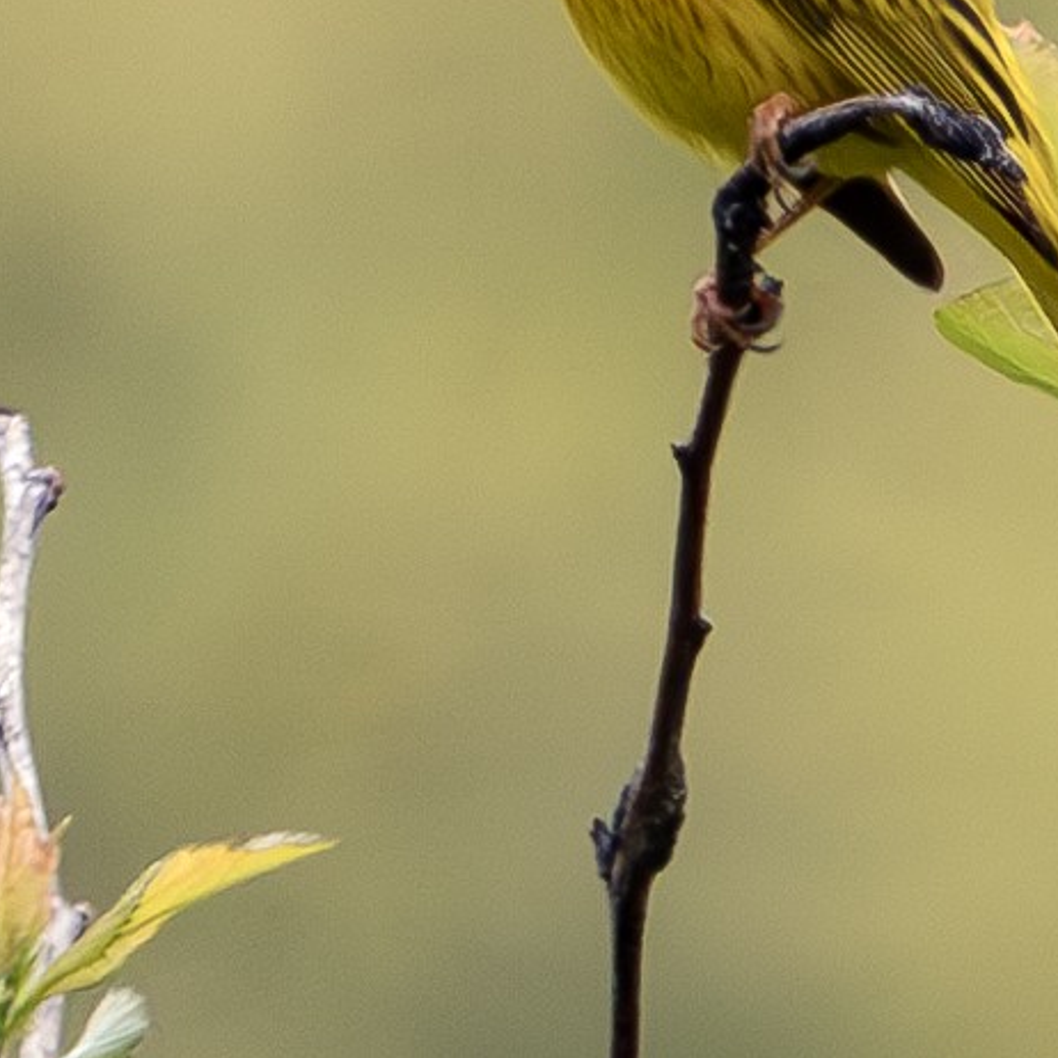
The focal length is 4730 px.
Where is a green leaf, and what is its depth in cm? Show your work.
Pixel: (166, 903)
Opposite edges: (17, 1004), (298, 832)
Apparent size = sqrt((298 - 17)^2 + (1004 - 832)^2) = 329 px
Physical size: about 4.0 cm
Depth = focal length * physical size / apparent size = 4730 * 4.0 / 329 = 57.5 cm
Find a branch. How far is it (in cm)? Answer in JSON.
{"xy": [10, 674], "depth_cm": 62.7}
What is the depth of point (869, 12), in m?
0.940
